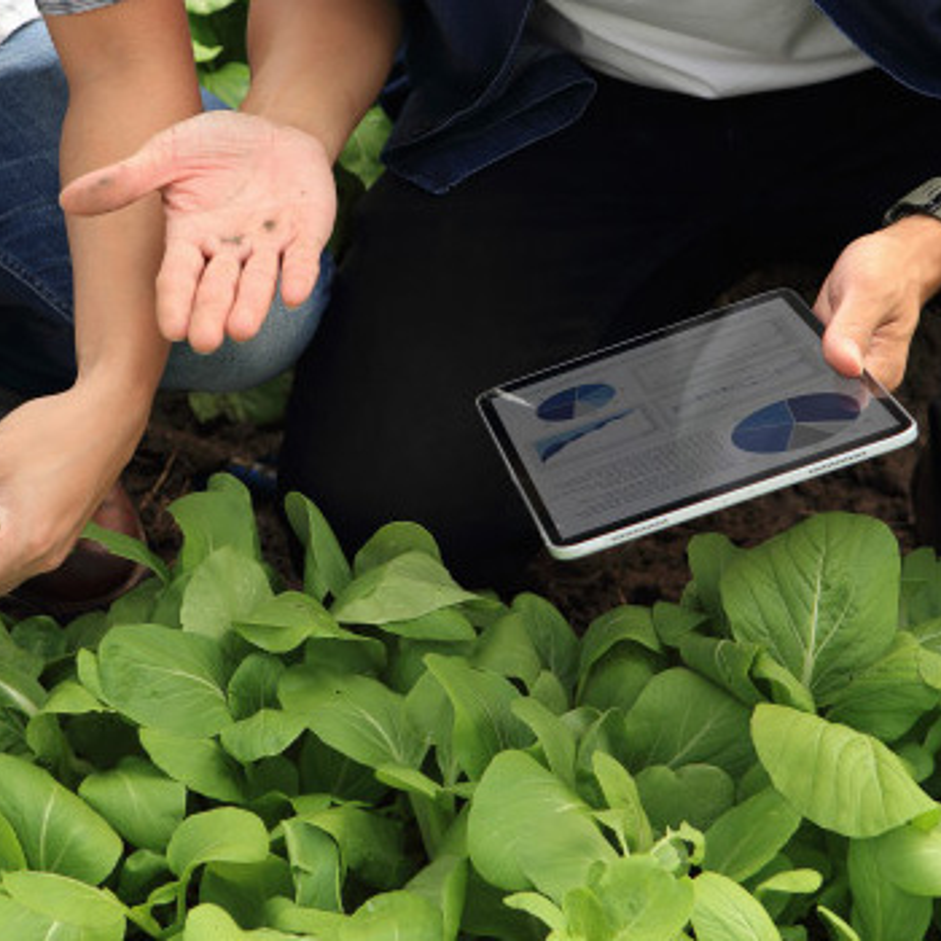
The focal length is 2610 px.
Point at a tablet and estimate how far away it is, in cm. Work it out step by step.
Location: (684, 426)
Edge pixels: (506, 463), (872, 383)
Span in pixels = √((872 - 506)² + (463 - 383)²) = 375 px
True span ≈ 22.5 cm
Distance = focal length · true span / span in pixels = 2610 · 22.5 / 375 = 156.6 cm
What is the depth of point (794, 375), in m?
1.556
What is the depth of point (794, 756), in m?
1.386
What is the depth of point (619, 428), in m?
1.591
